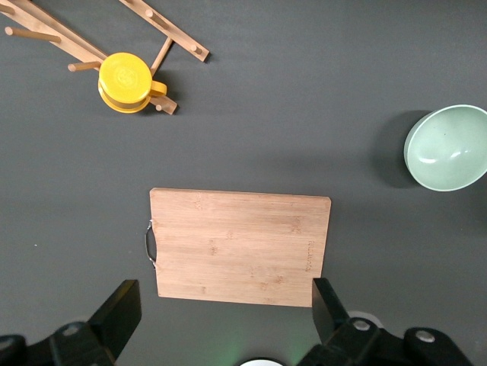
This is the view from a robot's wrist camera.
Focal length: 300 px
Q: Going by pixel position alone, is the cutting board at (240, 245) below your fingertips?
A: no
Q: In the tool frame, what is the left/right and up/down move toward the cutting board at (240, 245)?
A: left 0.001 m; down 0.085 m
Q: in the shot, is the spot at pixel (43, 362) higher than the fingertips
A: no
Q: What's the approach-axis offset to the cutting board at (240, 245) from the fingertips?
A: 0.396 m
